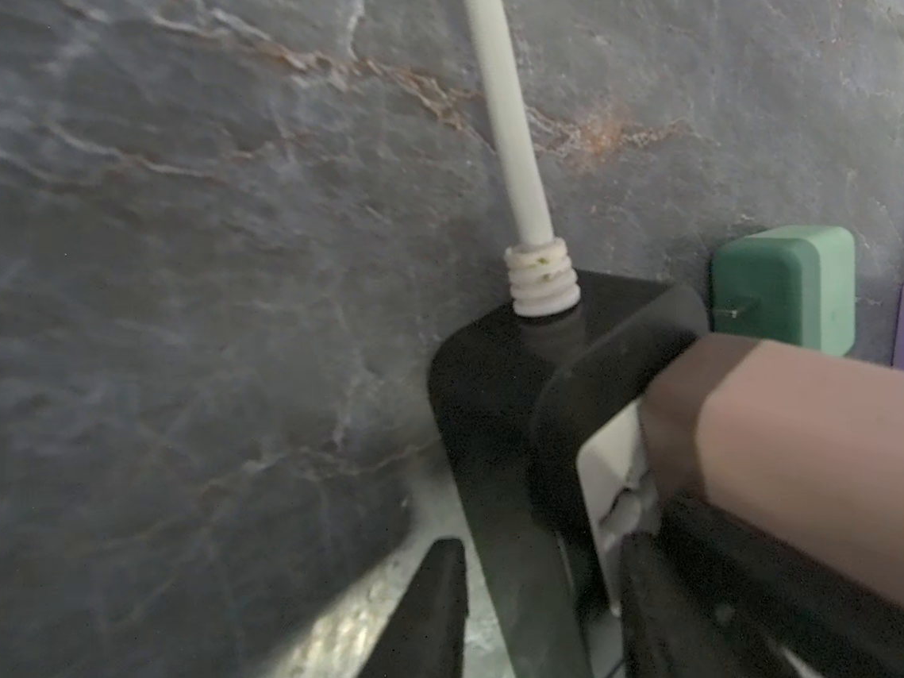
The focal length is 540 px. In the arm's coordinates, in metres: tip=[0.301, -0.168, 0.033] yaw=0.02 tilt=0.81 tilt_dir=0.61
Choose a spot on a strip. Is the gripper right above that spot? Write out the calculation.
Strip: at (502, 374)
Where the gripper would land: (527, 573)
Offset right in the image ≈ -0.004 m
Offset up in the image ≈ 0.034 m
Image right, in the arm's axes = (cos(yaw), sin(yaw)) = (cos(0.02), sin(0.02)) = (1.000, 0.020)
Image up, in the arm's axes = (-sin(yaw), cos(yaw)) = (-0.020, 1.000)
Move = offset right × image right + offset up × image up = -0.004 × (1.000, 0.020) + 0.034 × (-0.020, 1.000) = (-0.005, 0.034) m
Target = tip + move = (0.301, -0.168) + (-0.005, 0.034) = (0.296, -0.134) m
Distance to move = √((-0.005)² + 0.034²) = 0.034 m
Lined up (within 0.02 m)? 0.034 ≥ 0.02, so no
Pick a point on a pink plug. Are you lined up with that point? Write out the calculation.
Pink plug: at (815, 479)
Where the gripper would land: (527, 573)
Offset right in the image ≈ 0.017 m
Offset up in the image ≈ 0.024 m
Image right, in the arm's axes = (cos(yaw), sin(yaw)) = (cos(0.02), sin(0.02)) = (1.000, 0.020)
Image up, in the arm's axes = (-sin(yaw), cos(yaw)) = (-0.020, 1.000)
Move = offset right × image right + offset up × image up = 0.017 × (1.000, 0.020) + 0.024 × (-0.020, 1.000) = (0.017, 0.024) m
Target = tip + move = (0.301, -0.168) + (0.017, 0.024) = (0.318, -0.144) m
Distance to move = √(0.017² + 0.024²) = 0.029 m
Lined up (within 0.02 m)? 0.029 ≥ 0.02, so no
